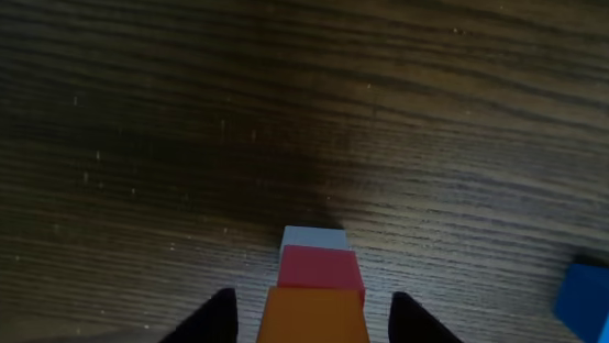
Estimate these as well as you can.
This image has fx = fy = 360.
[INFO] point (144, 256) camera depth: 15.6 cm
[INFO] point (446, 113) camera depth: 14.3 cm
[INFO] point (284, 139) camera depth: 14.6 cm
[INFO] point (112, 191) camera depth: 15.1 cm
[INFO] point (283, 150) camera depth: 14.6 cm
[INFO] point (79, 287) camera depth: 16.0 cm
